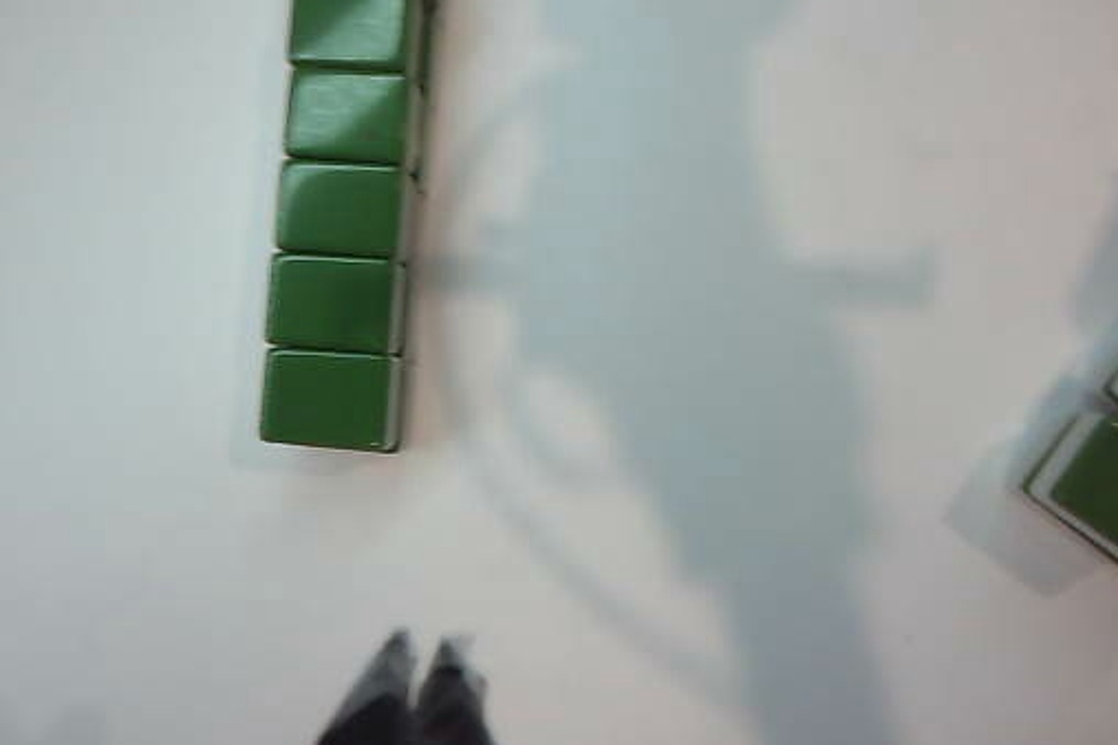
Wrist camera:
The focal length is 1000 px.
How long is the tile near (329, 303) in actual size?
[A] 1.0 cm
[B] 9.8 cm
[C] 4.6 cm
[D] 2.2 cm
C
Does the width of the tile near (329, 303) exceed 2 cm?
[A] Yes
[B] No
A
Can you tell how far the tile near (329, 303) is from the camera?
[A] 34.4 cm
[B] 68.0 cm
A
